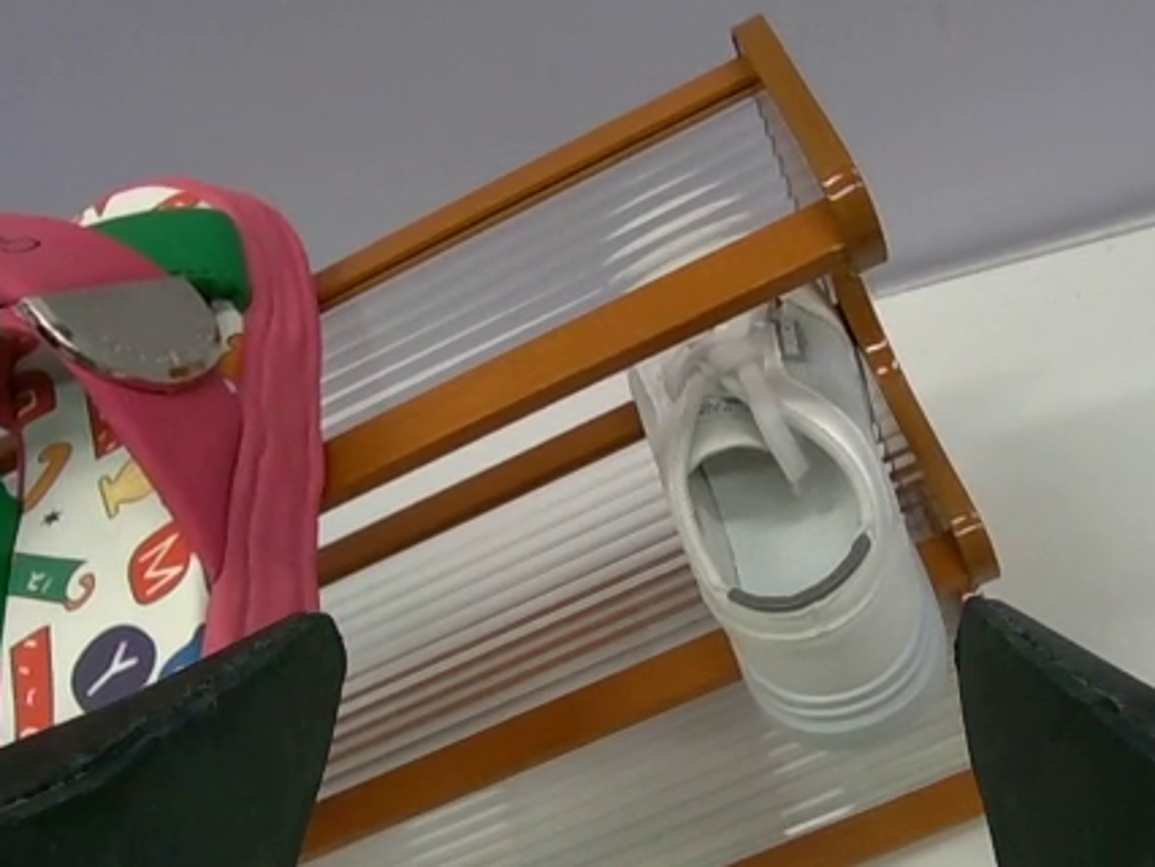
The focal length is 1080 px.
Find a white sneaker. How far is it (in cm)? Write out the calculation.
Position in the image: (760, 421)
Edge pixels: (690, 560), (894, 494)
Size in pixels = sqrt((894 - 690)**2 + (560 - 494)**2) = 214 px
Physical size ~ 6.7 cm
Depth = focal length * physical size / size in pixels = 1080 * 6.7 / 214 = 33.8 cm
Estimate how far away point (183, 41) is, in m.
0.519
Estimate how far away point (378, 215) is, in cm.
61.2
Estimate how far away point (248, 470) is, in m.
0.291
